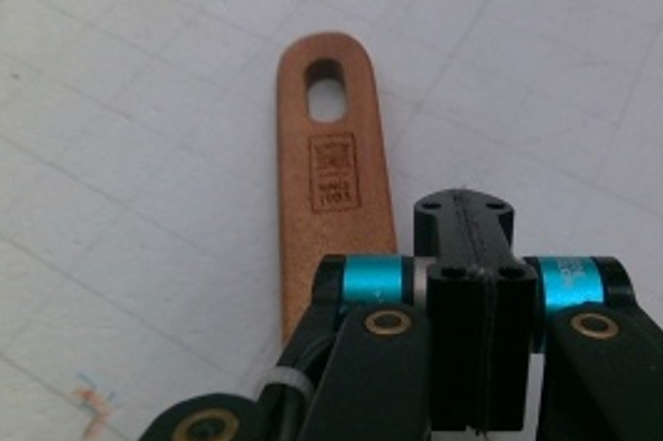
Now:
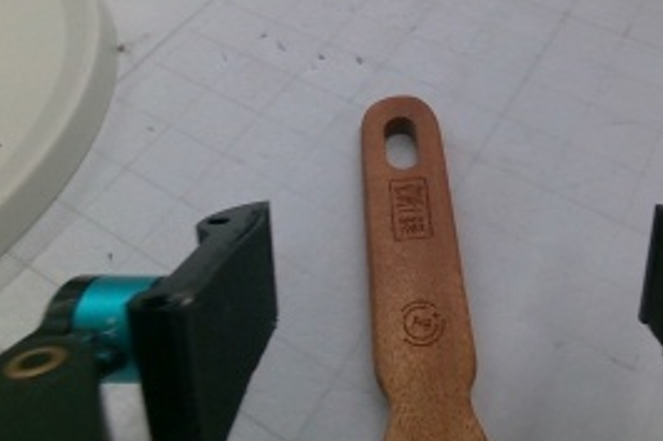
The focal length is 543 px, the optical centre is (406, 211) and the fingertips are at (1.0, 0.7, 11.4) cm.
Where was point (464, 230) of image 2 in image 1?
[403, 197]
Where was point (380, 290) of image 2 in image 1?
[292, 276]
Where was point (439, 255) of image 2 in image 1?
[368, 230]
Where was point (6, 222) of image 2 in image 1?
out of view
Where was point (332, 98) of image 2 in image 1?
[246, 36]
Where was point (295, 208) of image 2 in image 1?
[195, 173]
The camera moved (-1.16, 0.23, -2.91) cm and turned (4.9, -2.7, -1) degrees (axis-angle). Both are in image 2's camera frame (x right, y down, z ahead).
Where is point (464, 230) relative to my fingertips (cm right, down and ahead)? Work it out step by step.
Same point in image 1: (403, 197)
Lens distortion: small
Corrected for the turn = (403, 197) rotated by (-4.9, 2.7, 1) degrees = (428, 244)
Disparity in x = 428 − 464 = -36 px
Pixels from centre = 428 − 406 = 22 px
Depth = (focal length × move right − pixels from centre × move ahead) / disparity = (543 × (-1.16) − 22 × (-2.91)) / (-36) = (-629.88 − (-64.02)) / (-36) = -565.86 / (-36) = 15.7 cm
Right of the camera = (x − centre x) × depth / focal length = (464 − 406) × 15.7 / 543 = 1.7 cm
Down from the camera = (y − centre y) × depth / focal length = (230 − 211) × 15.7 / 543 = 0.5 cm
From the fingertips = (right, down, depth) − fingertips = (1.7, 0.5, 15.7) − (1.0, 0.7, 11.4) = (0.7, -0.2, 4.3) cm
Is that point where the fingertips would close? no
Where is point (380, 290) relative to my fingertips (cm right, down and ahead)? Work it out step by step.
Same point in image 1: (292, 276)
Lens distortion: small
Corrected for the turn = (292, 276) rotated by (-4.9, 2.7, 1) degrees = (316, 321)
Disparity in x = 316 − 380 = -64 px
Pixels from centre = 316 − 406 = -90 px
Depth = (focal length × move right − pixels from centre × move ahead) / disparity = (543 × (-1.16) − (-90) × (-2.91)) / (-64) = (-629.88 − 261.9) / (-64) = -891.78 / (-64) = 13.9 cm
Right of the camera = (x − centre x) × depth / focal length = (380 − 406) × 13.9 / 543 = -0.7 cm
Down from the camera = (y − centre y) × depth / focal length = (290 − 211) × 13.9 / 543 = 2.0 cm
From the fingertips = (right, down, depth) − fingertips = (-0.7, 2.0, 13.9) − (1.0, 0.7, 11.4) = (-1.7, 1.3, 2.5) cm
Is that point where the fingertips would close? no
